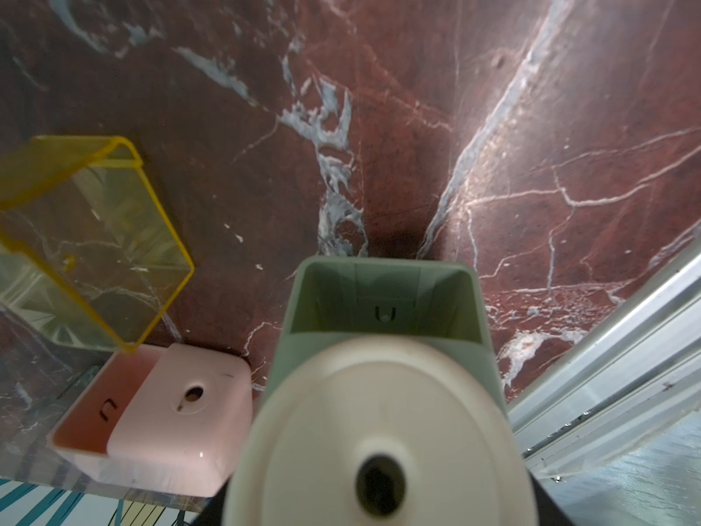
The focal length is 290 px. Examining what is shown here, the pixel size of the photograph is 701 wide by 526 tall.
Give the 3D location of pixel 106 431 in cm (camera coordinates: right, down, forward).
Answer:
(-11.8, 7.7, 15.6)

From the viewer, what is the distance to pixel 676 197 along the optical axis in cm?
9.1

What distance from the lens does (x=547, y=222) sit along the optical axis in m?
0.104

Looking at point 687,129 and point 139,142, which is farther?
point 139,142

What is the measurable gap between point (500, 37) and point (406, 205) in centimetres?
5.3

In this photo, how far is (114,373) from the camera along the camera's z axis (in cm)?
17.6

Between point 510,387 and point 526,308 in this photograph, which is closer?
point 526,308

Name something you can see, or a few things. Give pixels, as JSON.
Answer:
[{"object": "green sharpener", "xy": [386, 298]}]

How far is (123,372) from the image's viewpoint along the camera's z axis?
6.96 inches

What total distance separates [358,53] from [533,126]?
5.7 centimetres

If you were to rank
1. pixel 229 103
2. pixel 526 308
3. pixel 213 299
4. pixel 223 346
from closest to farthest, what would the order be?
1. pixel 229 103
2. pixel 526 308
3. pixel 213 299
4. pixel 223 346

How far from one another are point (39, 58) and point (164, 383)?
5.20 inches

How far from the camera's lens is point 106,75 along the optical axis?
99mm

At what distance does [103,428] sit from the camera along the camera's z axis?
6.17 inches

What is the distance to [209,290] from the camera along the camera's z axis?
15.4 cm

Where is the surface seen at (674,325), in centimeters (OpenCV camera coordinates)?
(14.9, 2.7, 12.1)

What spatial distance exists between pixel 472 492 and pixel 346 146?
93 millimetres

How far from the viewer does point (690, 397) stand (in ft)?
0.472
